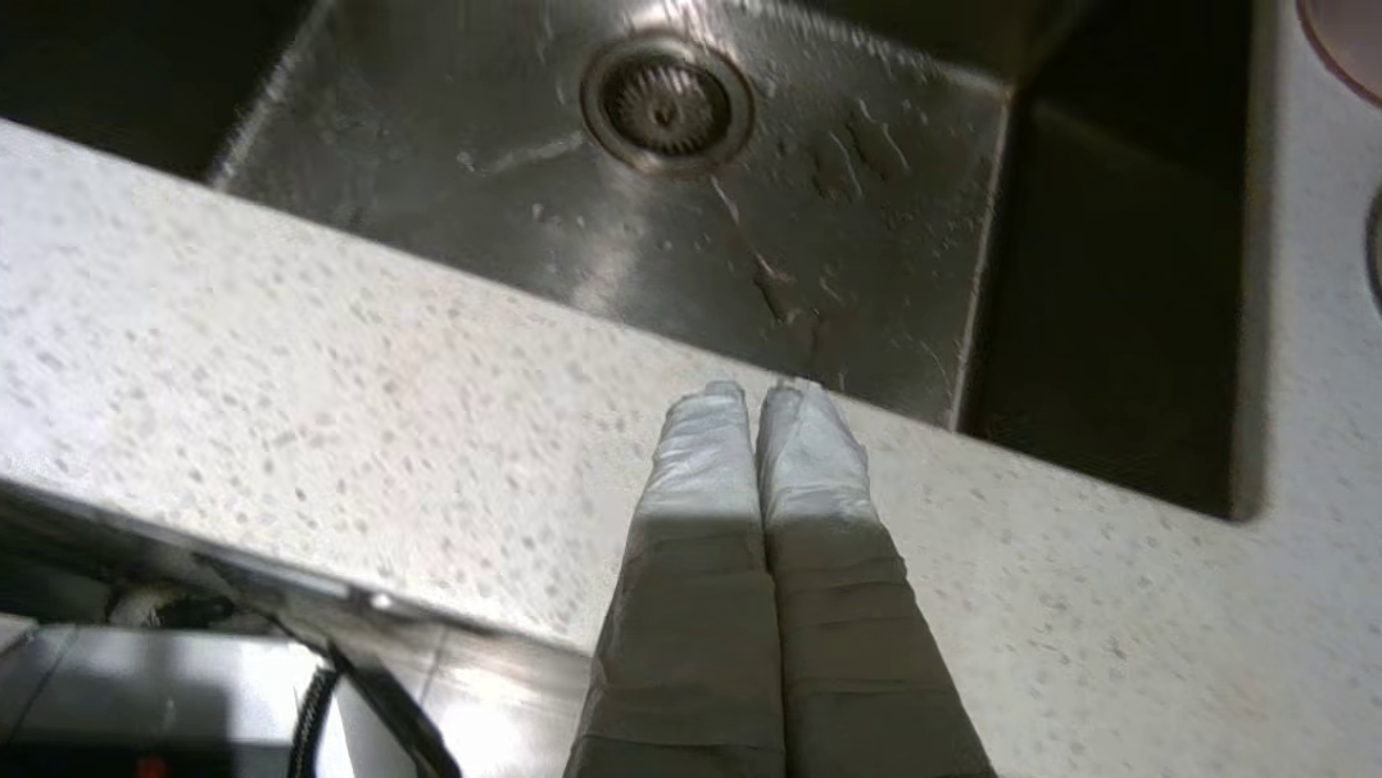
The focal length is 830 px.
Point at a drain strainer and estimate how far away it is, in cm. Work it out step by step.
Position in the image: (667, 94)
Opposite edges: (583, 104), (750, 104)
Apparent size = 750 - 583 = 167 px
Physical size ≈ 11.5 cm
Depth = focal length · physical size / apparent size = 830 · 11.5 / 167 = 57.2 cm
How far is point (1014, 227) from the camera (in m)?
0.552
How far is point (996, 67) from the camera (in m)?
0.592
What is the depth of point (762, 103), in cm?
57.3
